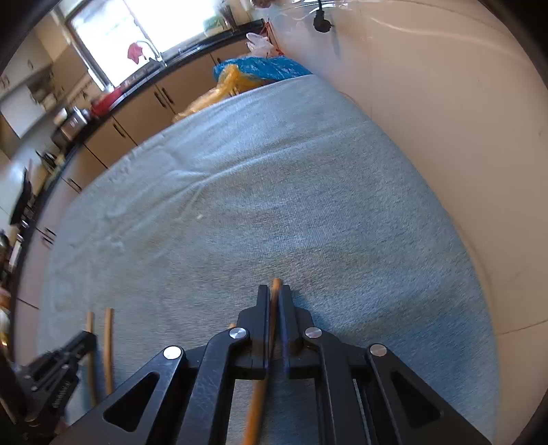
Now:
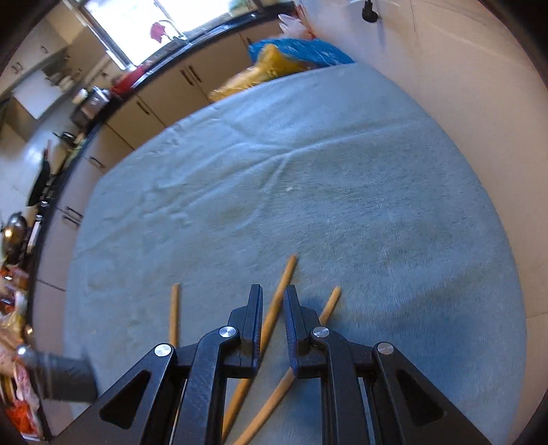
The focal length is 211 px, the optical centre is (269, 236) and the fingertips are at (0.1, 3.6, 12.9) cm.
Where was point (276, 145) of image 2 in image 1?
[199, 172]
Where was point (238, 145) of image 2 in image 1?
[170, 173]
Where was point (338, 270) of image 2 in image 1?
[234, 302]
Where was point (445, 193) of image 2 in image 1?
[375, 206]
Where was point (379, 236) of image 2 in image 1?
[280, 263]
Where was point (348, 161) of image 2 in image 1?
[261, 182]
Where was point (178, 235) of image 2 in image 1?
[114, 263]
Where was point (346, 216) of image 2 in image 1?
[247, 243]
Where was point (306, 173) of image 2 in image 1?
[217, 199]
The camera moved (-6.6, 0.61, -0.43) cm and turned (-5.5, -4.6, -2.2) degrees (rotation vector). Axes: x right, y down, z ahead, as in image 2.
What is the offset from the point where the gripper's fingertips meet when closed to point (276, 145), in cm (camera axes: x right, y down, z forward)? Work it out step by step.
In image 1: (199, 172)
Lens distortion: too large to triangulate
Depth by eye ≈ 22.0 cm
Right of the camera ≈ 0.8 cm
Down from the camera ≈ -10.2 cm
Offset = (right, down, depth) - fingertips = (0.8, -10.2, 22.0) - (0.1, 3.6, 12.9) = (0.7, -13.8, 9.1) cm
Is that point where the fingertips would close? no
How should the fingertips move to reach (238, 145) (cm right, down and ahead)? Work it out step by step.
In image 1: (170, 173)
Lens distortion: too large to triangulate
Depth by eye ≈ 24.4 cm
Right of the camera ≈ -3.9 cm
Down from the camera ≈ -11.4 cm
Offset = (right, down, depth) - fingertips = (-3.9, -11.4, 24.4) - (0.1, 3.6, 12.9) = (-4.0, -15.0, 11.5) cm
Is that point where the fingertips would close? no
